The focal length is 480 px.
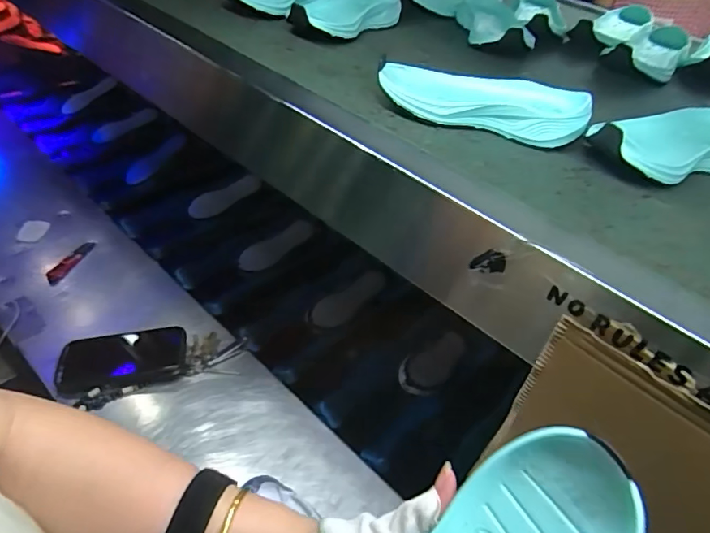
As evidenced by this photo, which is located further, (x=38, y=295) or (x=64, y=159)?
(x=64, y=159)

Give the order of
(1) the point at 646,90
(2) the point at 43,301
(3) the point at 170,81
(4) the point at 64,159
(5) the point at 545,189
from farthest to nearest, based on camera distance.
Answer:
(4) the point at 64,159
(2) the point at 43,301
(1) the point at 646,90
(3) the point at 170,81
(5) the point at 545,189

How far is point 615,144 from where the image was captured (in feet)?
1.278

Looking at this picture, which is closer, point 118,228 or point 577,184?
point 577,184

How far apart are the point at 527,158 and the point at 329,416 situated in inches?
18.47

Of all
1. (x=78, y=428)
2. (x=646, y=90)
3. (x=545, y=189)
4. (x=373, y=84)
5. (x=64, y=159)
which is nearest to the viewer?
(x=78, y=428)

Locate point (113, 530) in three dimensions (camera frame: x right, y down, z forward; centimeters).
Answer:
(-13.8, 15.1, 27.7)

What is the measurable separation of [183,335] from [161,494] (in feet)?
1.474

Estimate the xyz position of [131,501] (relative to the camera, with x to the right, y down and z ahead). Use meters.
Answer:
(-0.131, 0.138, 0.284)

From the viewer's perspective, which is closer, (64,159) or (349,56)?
(349,56)

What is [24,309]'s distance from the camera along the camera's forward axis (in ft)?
2.413

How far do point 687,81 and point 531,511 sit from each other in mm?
624

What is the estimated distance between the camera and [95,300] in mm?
778

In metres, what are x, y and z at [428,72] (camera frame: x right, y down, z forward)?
(0.074, -0.194, 0.486)

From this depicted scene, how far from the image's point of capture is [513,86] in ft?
1.521

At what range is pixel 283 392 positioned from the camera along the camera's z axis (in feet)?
2.245

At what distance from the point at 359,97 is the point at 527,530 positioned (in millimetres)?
375

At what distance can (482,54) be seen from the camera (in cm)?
62.1

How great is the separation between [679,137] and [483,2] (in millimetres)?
394

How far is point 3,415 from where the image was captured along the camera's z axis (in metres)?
0.278

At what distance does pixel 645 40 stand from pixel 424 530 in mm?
727

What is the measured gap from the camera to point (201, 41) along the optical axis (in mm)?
502

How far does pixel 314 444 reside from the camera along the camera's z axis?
2.093ft
